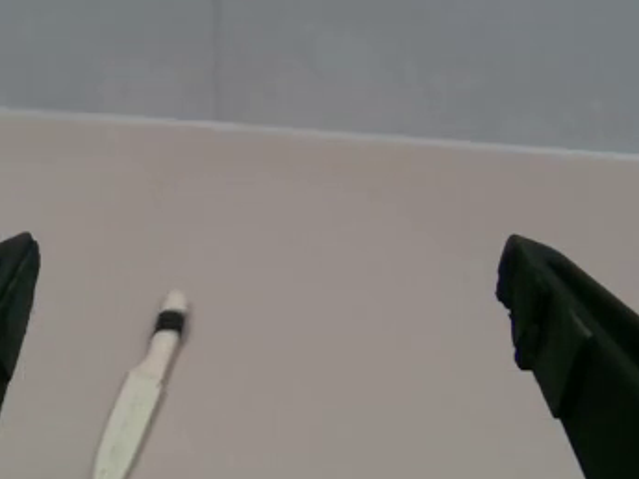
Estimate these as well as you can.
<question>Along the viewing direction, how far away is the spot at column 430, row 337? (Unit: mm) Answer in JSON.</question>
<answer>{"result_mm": 495}</answer>
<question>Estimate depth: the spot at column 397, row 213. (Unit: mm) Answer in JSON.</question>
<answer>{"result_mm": 630}</answer>
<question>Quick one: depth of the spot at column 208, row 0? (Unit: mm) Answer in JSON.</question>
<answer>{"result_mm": 738}</answer>
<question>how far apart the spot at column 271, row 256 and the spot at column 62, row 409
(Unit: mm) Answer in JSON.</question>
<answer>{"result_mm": 232}</answer>
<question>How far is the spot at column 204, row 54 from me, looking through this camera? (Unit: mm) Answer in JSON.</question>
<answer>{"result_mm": 776}</answer>
